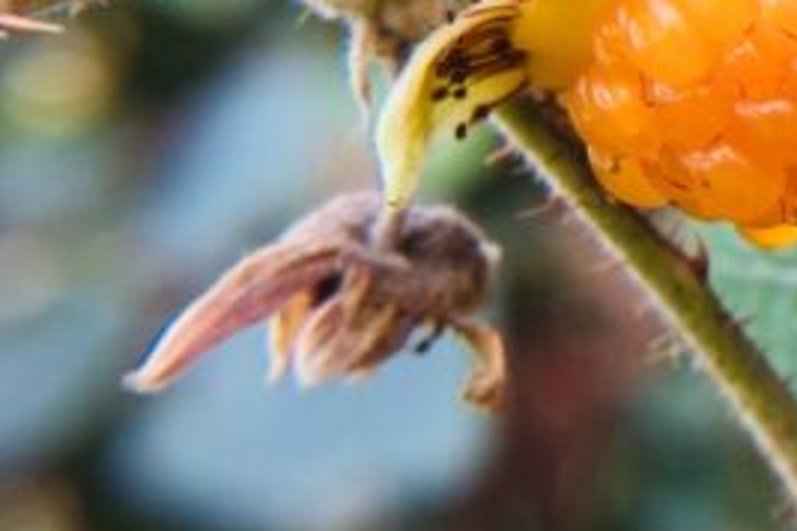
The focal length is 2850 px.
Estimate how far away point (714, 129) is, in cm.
8.3
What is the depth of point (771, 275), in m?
0.10
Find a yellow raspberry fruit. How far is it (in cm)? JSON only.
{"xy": [750, 28], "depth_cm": 8.3}
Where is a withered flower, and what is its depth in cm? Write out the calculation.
Position in the image: (347, 296)
Edges: (129, 374), (491, 275)
Apparent size = sqrt((491 - 129)^2 + (374 - 275)^2) = 375 px
Real size: about 1.2 cm
Distance = focal length * real size / apparent size = 2850 * 1.2 / 375 = 9.1 cm
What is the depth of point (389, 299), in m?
0.09
